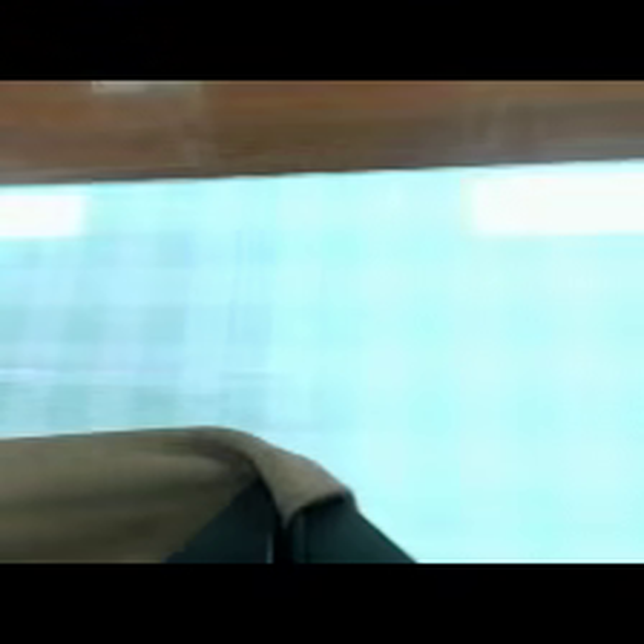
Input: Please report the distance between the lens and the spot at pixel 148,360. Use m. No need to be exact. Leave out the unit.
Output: 0.61
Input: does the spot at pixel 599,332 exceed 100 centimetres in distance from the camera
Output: No.
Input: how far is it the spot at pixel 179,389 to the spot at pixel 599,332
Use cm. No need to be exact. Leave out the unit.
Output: 36
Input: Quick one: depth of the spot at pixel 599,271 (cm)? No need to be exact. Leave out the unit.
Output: 57
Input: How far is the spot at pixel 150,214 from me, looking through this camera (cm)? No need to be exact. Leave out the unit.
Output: 67
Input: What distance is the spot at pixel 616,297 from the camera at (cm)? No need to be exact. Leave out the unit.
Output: 56
